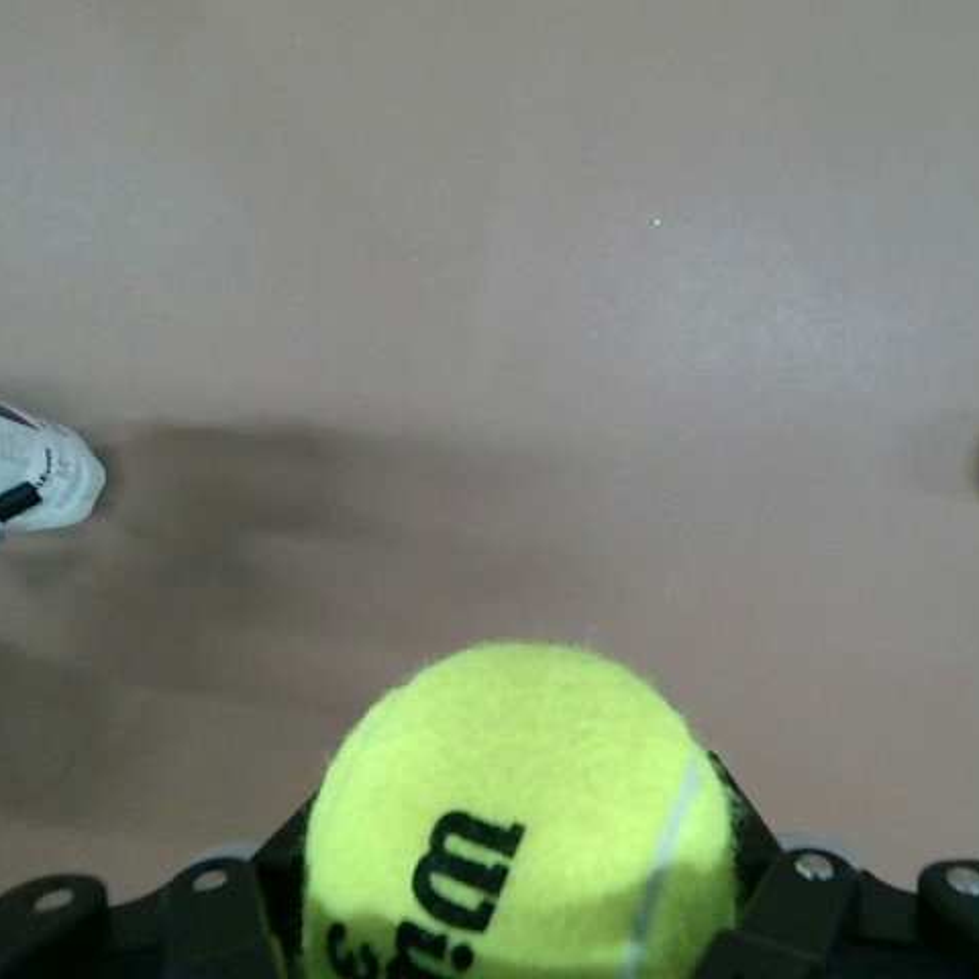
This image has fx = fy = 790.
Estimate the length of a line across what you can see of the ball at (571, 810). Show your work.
True span: about 6.3 cm
Edge pixels: (311, 810), (737, 810)
Span in the image = 737 - 311 = 426 px
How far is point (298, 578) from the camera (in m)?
0.588
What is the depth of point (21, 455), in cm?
47.2
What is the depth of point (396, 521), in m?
0.579
